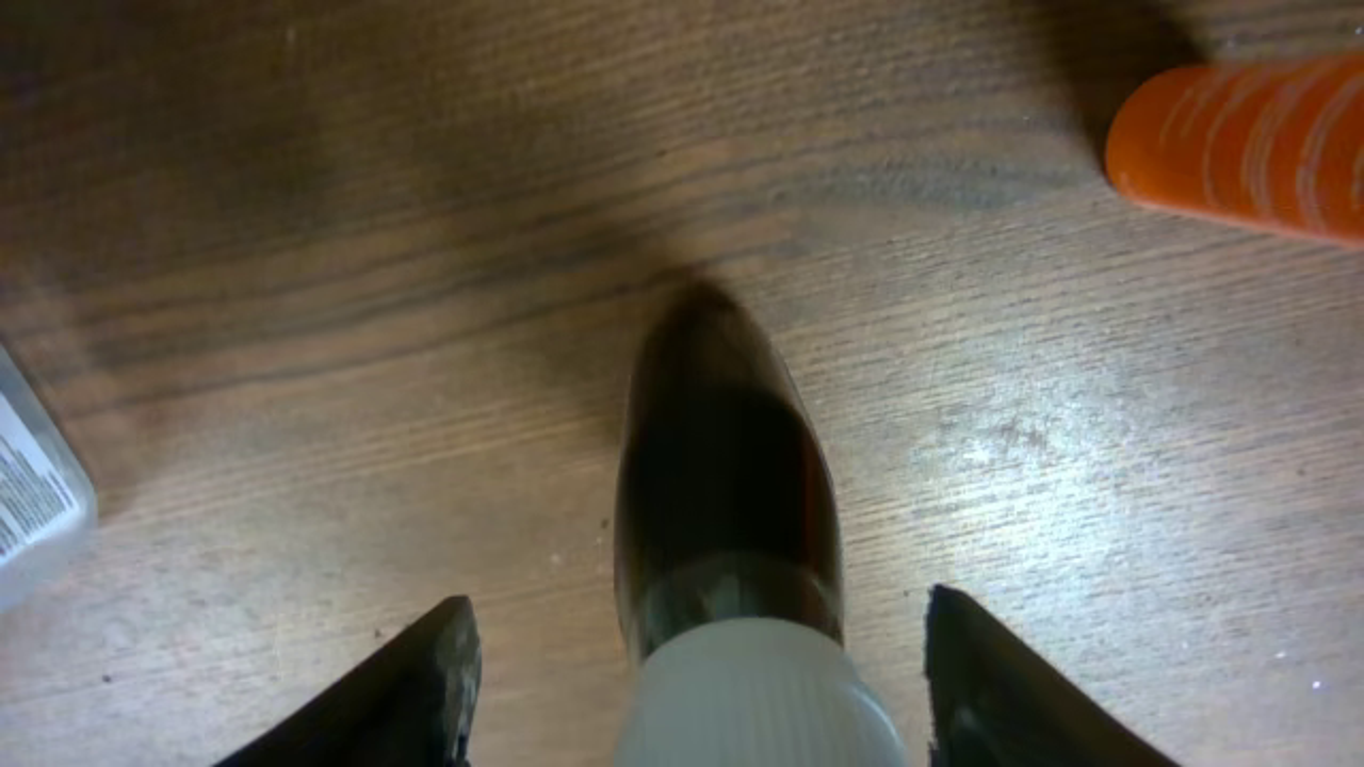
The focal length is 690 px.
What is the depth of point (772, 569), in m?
0.08
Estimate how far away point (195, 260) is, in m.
0.15
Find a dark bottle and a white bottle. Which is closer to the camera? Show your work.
Dark bottle: at (727, 520), depth ≈ 8.5 cm
White bottle: at (50, 514), depth ≈ 15.2 cm
Comparison: 8.5 < 15.2
Closer to the camera: dark bottle
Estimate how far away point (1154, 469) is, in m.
0.17
